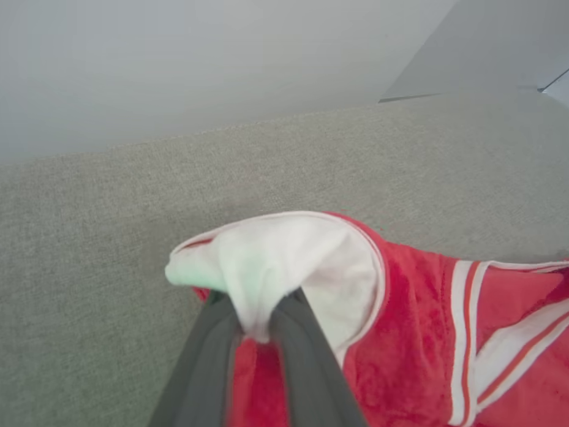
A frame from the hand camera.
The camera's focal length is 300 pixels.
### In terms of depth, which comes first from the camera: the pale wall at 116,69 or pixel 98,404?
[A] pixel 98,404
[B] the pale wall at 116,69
A

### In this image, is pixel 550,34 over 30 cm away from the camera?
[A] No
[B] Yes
B

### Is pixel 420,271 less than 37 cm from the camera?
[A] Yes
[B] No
A

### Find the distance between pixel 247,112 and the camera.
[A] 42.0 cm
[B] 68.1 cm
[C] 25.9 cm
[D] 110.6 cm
A

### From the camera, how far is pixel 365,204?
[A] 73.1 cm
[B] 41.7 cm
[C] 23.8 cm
C

